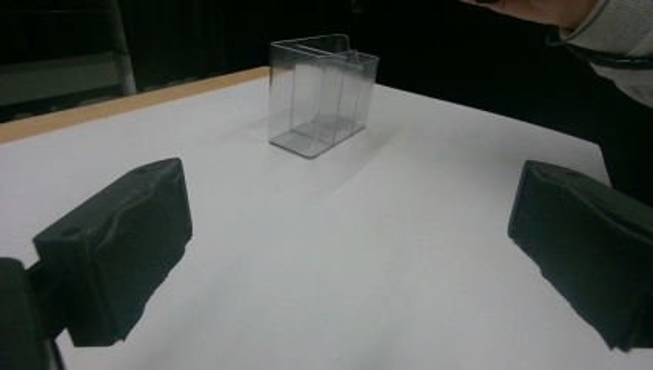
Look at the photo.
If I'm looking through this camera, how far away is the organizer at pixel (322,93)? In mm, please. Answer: 310 mm.
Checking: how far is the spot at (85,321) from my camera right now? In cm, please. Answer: 5.7 cm.
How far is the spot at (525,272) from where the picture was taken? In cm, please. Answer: 24.0 cm.
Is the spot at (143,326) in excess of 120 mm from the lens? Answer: Yes.
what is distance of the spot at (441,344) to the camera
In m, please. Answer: 0.183 m.
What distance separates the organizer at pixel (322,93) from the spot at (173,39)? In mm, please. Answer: 2467 mm.
